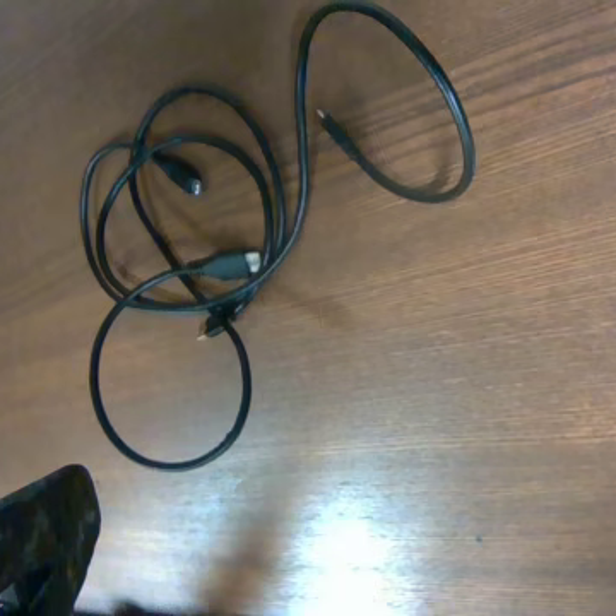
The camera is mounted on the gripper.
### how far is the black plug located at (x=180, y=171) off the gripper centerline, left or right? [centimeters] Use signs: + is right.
-13.6

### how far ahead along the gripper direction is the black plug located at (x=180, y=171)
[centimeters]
32.6

